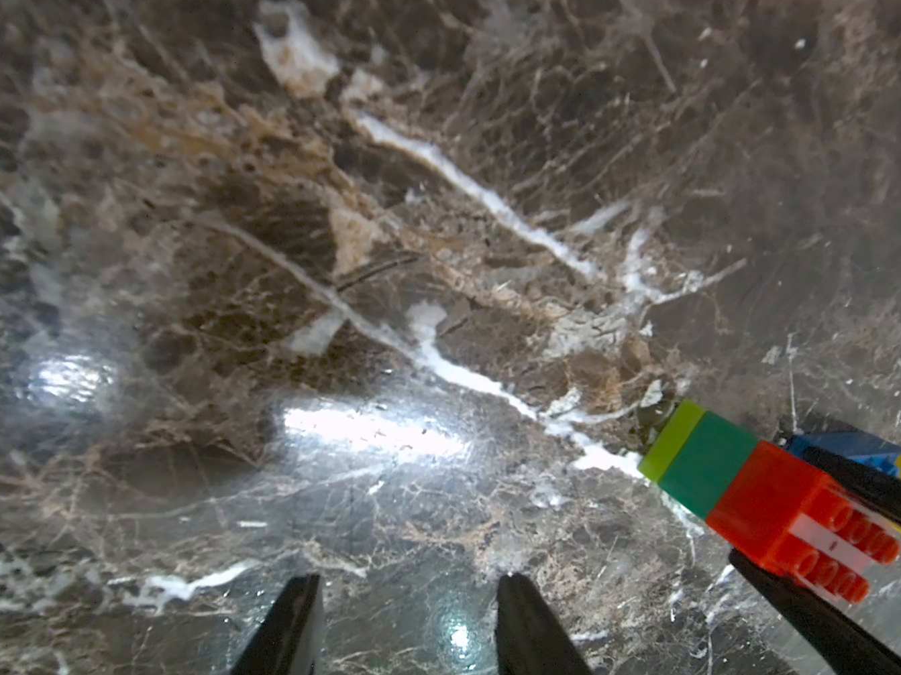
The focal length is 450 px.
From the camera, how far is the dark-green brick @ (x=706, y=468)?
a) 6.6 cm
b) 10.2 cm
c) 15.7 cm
c)
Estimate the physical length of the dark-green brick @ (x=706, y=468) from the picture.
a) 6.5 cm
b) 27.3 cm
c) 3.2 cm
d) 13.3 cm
c)
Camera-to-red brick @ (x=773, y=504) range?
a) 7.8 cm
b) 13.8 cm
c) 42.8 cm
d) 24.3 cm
b)
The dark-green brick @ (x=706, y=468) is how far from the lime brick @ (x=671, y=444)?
1.4 cm.
